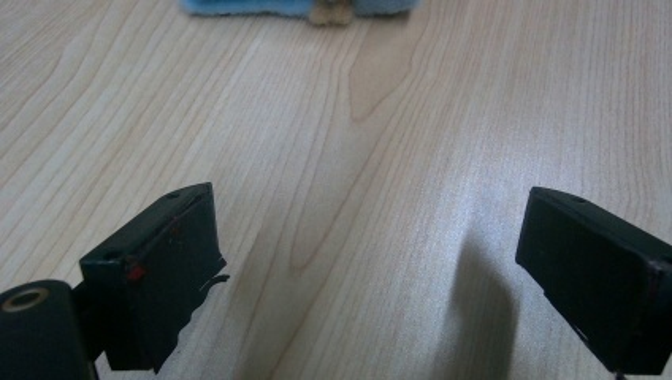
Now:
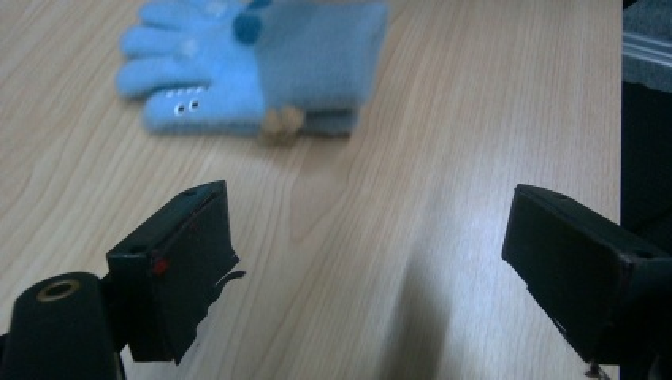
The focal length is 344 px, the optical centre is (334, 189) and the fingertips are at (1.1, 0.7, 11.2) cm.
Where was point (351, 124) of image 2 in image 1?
[412, 3]
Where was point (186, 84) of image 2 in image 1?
out of view
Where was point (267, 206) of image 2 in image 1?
[322, 87]
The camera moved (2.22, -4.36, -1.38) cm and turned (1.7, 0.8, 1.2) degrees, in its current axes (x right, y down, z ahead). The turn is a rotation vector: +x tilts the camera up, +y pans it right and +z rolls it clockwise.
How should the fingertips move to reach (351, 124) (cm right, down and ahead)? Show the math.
Match in image 1: (412, 3)
Lens distortion: small
With the camera's turn undone = (412, 3) rotated by (-1.7, -0.8, -1.2) degrees = (402, 15)
Shift in y = 15 - 124 = -109 px
Pixels from centre = 15 - 189 = -174 px
Depth = (focal length × move down - pixels from centre × move ahead) / shift = (344 × (-4.36) - (-174) × (-1.38)) / (-109) = (-1499.84 - 240.12) / (-109) = -1739.96 / (-109) = 16.0 cm
Right of the camera = (x - centre x) × depth / focal length = (351 - 334) × 16.0 / 344 = 0.8 cm
Down from the camera = (y - centre y) × depth / focal length = (124 - 189) × 16.0 / 344 = -3.0 cm
Offset = (right, down, depth) - fingertips = (0.8, -3.0, 16.0) - (1.1, 0.7, 11.2) = (-0.3, -3.7, 4.8) cm
Between the fingers? no
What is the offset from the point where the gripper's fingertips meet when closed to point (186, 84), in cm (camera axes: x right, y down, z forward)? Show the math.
Match in image 1: out of view, so can't triangulate
Estimated depth ≈ 16.2 cm
Right of the camera = (x - centre x) × depth / focal length = (186 - 334) × 16.2 / 344 = -7.0 cm
Down from the camera = (y - centre y) × depth / focal length = (84 - 189) × 16.2 / 344 = -4.9 cm
Offset = (right, down, depth) - fingertips = (-7.0, -4.9, 16.2) - (1.1, 0.7, 11.2) = (-8.1, -5.6, 5.0) cm
Between the fingers? no
